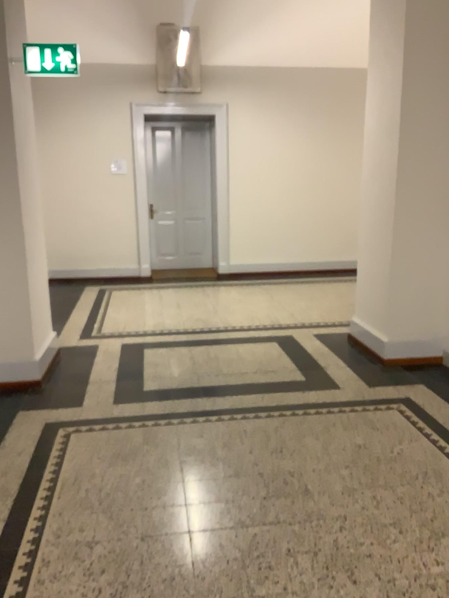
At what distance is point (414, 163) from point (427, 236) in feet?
1.85

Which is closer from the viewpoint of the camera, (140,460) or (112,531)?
(112,531)

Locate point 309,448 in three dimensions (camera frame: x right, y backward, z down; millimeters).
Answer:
(471, -3024, 831)

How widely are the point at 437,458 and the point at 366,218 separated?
2.18m

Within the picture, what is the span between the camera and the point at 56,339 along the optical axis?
15.1 ft

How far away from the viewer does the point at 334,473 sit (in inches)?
109

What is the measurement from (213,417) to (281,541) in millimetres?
1229

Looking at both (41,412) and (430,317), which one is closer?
(41,412)

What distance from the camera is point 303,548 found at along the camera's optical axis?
2.21 m

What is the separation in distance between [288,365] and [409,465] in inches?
62.1

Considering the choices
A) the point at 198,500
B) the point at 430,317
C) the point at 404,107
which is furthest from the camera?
the point at 430,317

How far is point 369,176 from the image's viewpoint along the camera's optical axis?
437 cm

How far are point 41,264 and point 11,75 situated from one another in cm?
135

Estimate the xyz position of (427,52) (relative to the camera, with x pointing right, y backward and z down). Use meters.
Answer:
(1.46, -3.87, -1.77)

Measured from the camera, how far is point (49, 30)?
14.4 ft

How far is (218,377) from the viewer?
407 cm

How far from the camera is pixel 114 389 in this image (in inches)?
151

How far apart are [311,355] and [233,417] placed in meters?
1.35

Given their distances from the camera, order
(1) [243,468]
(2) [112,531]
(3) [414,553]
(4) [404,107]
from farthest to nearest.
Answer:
1. (4) [404,107]
2. (1) [243,468]
3. (2) [112,531]
4. (3) [414,553]

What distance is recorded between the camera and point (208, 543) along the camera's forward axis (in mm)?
2246

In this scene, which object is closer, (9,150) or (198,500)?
(198,500)

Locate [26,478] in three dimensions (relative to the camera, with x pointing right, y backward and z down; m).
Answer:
(-0.99, -2.74, 0.90)

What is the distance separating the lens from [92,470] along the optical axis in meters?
2.80
